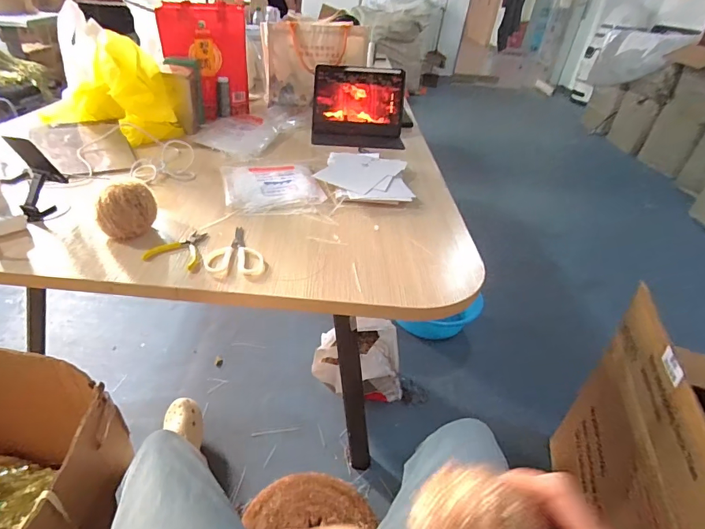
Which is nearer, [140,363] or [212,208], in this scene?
[212,208]

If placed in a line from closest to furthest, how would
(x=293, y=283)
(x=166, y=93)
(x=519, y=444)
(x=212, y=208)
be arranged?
(x=293, y=283)
(x=212, y=208)
(x=166, y=93)
(x=519, y=444)

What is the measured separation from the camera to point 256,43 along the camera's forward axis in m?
1.58

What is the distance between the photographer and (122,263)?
626mm

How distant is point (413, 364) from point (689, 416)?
33.33 inches

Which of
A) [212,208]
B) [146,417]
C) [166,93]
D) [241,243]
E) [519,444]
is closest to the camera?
[241,243]

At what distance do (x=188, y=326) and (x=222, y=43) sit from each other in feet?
3.18

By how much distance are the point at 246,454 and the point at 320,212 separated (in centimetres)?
75.5

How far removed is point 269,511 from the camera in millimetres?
908

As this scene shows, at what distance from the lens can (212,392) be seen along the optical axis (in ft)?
4.25

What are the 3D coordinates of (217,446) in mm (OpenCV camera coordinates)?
(-388, 521, 1166)

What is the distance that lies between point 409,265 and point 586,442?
728mm

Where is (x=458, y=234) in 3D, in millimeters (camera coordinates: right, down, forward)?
(192, -55, 804)

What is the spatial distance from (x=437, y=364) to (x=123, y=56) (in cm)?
133.3

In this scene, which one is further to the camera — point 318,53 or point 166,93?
point 318,53

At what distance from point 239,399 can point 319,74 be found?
1025 millimetres

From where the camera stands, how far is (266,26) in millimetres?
1378

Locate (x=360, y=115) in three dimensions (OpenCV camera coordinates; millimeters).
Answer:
(19, -440, 1245)

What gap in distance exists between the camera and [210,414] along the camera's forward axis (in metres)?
1.24

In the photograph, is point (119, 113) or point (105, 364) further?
point (105, 364)

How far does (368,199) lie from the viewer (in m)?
0.89

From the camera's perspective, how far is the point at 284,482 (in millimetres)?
976

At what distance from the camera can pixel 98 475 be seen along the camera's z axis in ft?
2.35
